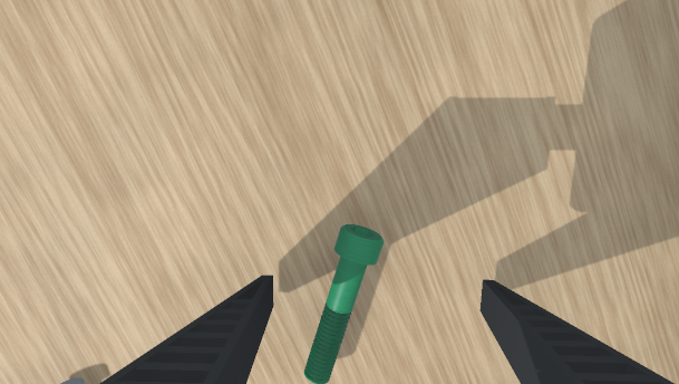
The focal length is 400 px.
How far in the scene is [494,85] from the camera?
0.132 meters

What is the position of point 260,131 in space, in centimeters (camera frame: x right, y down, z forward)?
(-2.7, -2.1, 13.6)

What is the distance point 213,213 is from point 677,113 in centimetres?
16.4

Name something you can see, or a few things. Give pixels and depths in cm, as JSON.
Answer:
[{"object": "bolt", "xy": [341, 297], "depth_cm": 13.4}]

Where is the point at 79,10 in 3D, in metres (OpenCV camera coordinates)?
(-0.084, -0.059, 0.128)

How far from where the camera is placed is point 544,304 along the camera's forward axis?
14.8cm

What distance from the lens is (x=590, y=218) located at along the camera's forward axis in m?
0.141

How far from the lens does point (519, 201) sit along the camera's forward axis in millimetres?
140

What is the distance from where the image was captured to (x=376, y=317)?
0.490ft

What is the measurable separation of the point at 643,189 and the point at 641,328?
0.054m

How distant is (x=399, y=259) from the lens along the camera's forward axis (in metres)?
0.145

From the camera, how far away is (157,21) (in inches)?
5.07

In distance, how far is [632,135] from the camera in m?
0.135

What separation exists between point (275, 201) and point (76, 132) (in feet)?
0.235
